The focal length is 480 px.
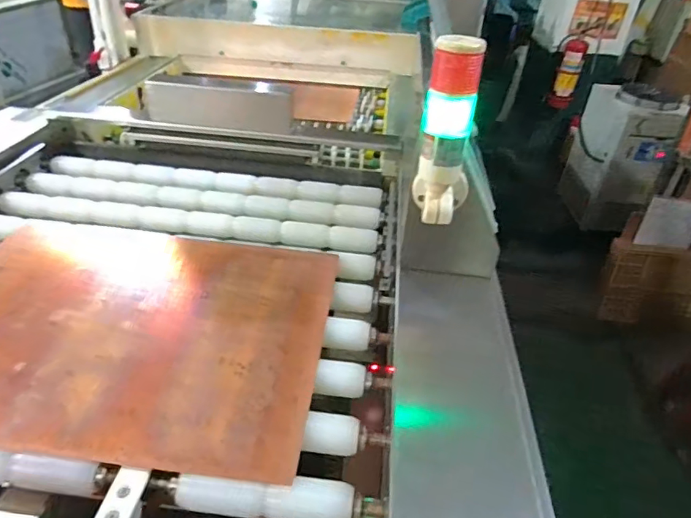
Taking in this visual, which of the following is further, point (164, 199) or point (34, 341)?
point (164, 199)

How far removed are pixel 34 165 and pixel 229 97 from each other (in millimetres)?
438

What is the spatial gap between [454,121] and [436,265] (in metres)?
0.251

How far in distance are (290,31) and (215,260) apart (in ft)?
3.436

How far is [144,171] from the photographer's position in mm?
1046

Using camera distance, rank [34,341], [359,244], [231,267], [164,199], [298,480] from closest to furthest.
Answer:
[298,480] < [34,341] < [231,267] < [359,244] < [164,199]

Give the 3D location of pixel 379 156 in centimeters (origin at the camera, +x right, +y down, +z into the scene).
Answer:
(8.3, -25.3, 118.1)

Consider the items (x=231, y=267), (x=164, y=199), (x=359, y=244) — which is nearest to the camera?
(x=231, y=267)

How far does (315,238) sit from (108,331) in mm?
376

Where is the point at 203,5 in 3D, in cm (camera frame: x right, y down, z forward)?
(-66.9, -119.8, 226.4)

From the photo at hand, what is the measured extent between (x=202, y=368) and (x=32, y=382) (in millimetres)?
197

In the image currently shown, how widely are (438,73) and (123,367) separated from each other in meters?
0.511

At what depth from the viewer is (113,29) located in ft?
4.854

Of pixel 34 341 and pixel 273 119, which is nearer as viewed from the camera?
pixel 34 341

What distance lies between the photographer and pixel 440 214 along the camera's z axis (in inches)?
22.73

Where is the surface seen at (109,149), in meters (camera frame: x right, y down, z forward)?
(-0.564, -0.263, 1.154)

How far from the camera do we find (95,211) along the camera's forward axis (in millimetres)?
922

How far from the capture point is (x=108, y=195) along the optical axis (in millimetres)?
976

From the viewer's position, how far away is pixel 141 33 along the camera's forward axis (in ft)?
5.152

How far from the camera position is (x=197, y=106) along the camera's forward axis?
40.70 inches

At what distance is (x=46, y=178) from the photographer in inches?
38.70

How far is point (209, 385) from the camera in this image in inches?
23.37

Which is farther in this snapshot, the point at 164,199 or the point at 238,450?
the point at 164,199
